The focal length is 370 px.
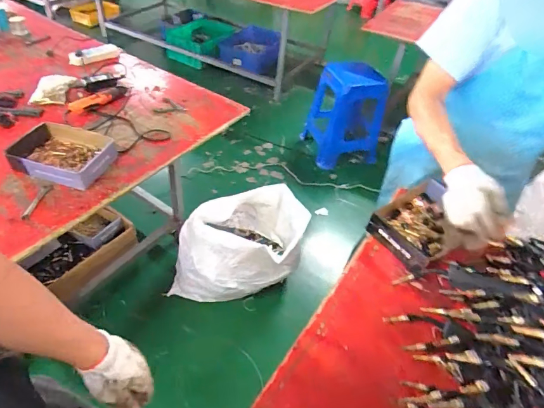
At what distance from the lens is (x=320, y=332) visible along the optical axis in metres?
0.792

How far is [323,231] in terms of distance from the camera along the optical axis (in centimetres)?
221.4

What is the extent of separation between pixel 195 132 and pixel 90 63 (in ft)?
2.059

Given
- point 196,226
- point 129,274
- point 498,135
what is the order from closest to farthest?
1. point 498,135
2. point 196,226
3. point 129,274

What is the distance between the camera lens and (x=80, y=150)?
3.531 feet

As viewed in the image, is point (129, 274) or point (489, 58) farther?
point (129, 274)

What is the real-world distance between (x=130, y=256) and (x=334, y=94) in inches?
59.01

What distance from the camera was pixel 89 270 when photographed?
5.051ft

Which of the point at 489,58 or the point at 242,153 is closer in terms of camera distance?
the point at 489,58

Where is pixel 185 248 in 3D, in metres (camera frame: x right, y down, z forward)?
(-0.334, 0.169, 1.424)

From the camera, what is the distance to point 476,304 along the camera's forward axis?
0.806m

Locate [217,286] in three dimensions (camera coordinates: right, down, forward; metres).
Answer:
(-0.220, 0.328, 1.488)

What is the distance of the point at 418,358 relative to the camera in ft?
2.505

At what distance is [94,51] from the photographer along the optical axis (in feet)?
4.795

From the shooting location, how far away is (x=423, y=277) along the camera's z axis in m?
0.891

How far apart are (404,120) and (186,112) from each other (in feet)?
2.323

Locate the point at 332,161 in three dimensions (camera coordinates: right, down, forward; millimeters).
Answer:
(363, -257, 2276)

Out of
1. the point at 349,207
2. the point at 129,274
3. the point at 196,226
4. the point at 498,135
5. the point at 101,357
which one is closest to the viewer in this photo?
the point at 101,357

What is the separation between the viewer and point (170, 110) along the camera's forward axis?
1.281 metres

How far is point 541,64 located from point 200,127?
931 mm

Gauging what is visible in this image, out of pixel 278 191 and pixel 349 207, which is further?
pixel 349 207

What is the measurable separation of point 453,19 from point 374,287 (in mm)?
621

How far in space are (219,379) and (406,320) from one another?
0.907 meters
